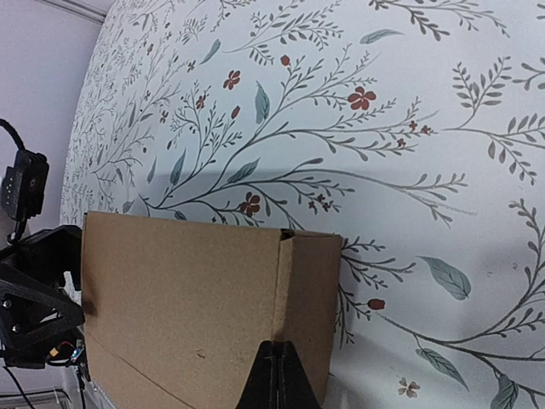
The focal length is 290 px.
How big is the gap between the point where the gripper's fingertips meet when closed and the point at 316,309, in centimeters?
2.7

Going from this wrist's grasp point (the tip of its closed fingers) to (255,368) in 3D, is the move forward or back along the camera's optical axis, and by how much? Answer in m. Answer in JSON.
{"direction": "back", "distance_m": 0.019}

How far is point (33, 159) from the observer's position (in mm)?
170

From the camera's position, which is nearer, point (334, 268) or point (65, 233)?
point (334, 268)

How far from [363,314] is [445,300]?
0.039m

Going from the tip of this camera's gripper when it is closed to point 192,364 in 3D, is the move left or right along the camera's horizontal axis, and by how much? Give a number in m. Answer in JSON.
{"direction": "left", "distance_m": 0.038}

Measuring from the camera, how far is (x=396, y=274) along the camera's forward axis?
118 millimetres

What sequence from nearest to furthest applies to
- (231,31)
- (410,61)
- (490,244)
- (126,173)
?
(490,244) < (410,61) < (231,31) < (126,173)

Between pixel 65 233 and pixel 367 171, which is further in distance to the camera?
pixel 65 233

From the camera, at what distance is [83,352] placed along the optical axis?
0.389 meters

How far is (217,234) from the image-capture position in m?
0.114

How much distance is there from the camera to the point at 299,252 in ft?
0.326

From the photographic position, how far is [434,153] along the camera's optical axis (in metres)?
0.113

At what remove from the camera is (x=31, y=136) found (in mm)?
506

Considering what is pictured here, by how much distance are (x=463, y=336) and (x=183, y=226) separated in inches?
5.20

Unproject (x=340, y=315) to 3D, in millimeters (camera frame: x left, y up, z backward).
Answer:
(-32, -55, -132)

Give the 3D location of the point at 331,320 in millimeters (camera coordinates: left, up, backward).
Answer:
(-28, -56, -129)

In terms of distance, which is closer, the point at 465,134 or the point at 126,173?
the point at 465,134

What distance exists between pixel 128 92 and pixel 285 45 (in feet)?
0.849

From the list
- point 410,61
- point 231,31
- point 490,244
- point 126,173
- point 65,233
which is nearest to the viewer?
point 490,244

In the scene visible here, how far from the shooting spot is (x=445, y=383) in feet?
0.312

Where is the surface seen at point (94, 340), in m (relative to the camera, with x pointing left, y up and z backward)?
(0.135, -0.103, -0.172)

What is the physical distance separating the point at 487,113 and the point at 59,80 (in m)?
0.818

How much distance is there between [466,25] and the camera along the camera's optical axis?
0.335 ft

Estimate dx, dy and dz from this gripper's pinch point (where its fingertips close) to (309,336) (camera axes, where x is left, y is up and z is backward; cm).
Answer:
(-1.3, -0.2, -1.6)

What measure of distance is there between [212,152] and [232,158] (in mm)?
23

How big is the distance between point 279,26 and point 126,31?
392 mm
